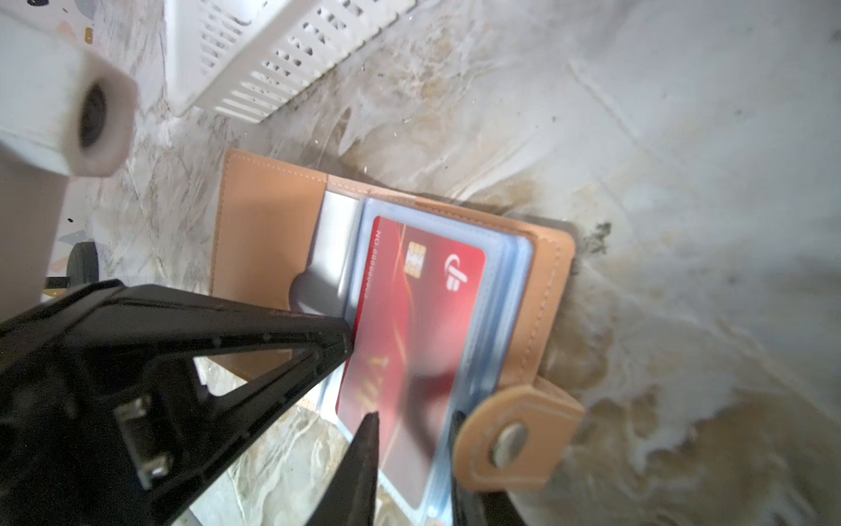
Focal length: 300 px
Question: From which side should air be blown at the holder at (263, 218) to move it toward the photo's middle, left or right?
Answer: left

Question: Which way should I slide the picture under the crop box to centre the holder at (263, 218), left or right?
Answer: right

